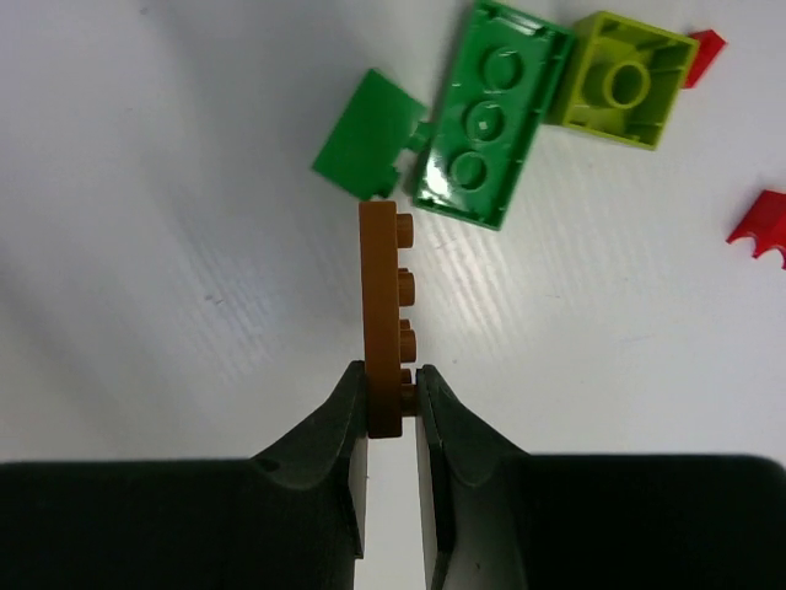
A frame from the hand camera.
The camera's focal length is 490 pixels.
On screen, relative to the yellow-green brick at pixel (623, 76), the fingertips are lower.
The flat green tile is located 6.5 cm from the end effector's fingertips.
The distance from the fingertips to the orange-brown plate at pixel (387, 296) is 3.4 cm.
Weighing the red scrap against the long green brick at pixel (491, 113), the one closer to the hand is the long green brick.
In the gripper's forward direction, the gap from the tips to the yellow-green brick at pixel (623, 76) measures 6.3 cm.
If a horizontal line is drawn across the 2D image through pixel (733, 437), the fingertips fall above it.
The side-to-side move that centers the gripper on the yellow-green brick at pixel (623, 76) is 7.0 cm right.
